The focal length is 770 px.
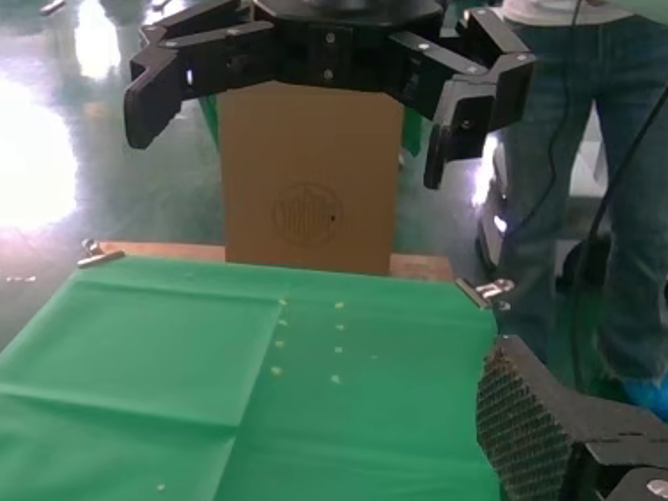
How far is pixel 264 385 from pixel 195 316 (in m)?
0.160

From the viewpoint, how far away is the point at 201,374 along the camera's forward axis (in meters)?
0.880

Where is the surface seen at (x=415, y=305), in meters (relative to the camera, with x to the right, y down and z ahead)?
(0.104, 0.075, 1.070)

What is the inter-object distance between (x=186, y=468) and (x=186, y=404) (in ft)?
0.318

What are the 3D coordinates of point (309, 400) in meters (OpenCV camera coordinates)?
(-0.029, 0.169, 0.865)

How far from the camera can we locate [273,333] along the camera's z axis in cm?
96.9

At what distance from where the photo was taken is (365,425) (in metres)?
0.836

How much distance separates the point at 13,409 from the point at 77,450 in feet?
0.322

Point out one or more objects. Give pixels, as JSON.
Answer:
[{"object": "cardboard box", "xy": [309, 181]}]

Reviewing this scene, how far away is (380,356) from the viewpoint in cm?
95.4

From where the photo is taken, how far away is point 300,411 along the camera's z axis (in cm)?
84.7

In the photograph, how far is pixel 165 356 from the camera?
902mm

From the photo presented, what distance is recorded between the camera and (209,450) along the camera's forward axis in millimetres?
774

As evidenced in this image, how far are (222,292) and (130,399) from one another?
252 mm

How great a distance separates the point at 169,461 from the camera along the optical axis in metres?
0.751
